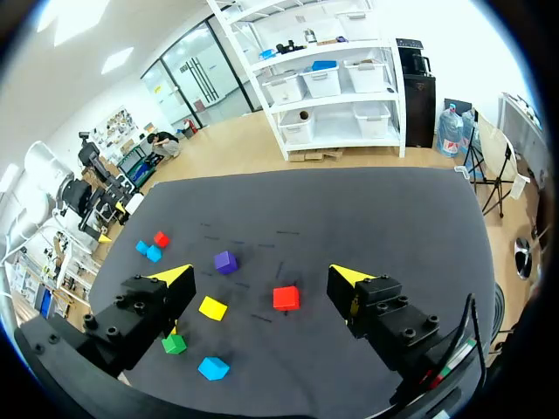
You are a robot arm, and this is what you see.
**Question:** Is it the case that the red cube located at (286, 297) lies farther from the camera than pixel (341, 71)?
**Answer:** no

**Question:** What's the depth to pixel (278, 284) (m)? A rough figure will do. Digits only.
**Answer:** 0.28

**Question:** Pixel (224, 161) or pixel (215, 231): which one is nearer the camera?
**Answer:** pixel (215, 231)

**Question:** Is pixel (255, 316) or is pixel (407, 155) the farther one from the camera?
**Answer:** pixel (407, 155)

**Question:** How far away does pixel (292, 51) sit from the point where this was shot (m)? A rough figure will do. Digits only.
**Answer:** 1.11

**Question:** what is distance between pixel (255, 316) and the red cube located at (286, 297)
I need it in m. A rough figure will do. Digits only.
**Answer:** 0.07

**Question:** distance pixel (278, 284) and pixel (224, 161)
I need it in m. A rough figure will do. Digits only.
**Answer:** 2.33

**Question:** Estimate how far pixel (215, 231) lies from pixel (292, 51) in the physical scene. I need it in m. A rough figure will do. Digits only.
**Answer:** 1.52

